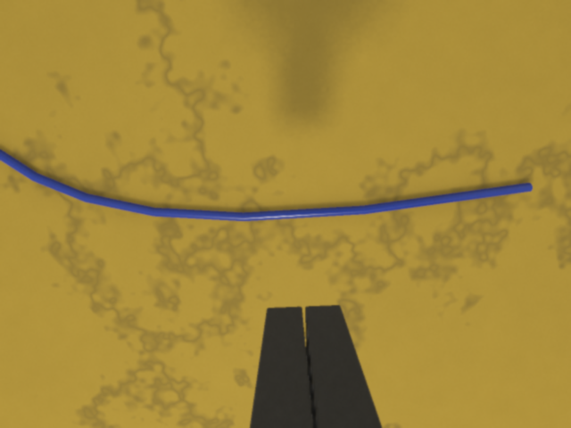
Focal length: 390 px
Depth of the spot at pixel (14, 274) from the viewer? No need to be exact. Reply in plain English.
=> Estimated at 20 centimetres.
The spot at pixel (484, 154) — depth? No need to be exact. Reply in plain English.
=> I'd estimate 18 centimetres.
From the camera, how far is the spot at pixel (4, 20)? No need to be exact. Reply in plain English.
=> Depth: 16 centimetres.
Which of the spot at pixel (135, 301) and the spot at pixel (64, 27) is at the greater distance from the camera? Reply in plain English.
=> That's the spot at pixel (135, 301).
Find the depth of the spot at pixel (84, 196). No need to be exact. Reply in plain English.
=> Estimated at 18 centimetres.
What's the range from the camera to the spot at pixel (58, 162)? No need to be exact. Reply in plain English.
=> It's about 18 centimetres away.
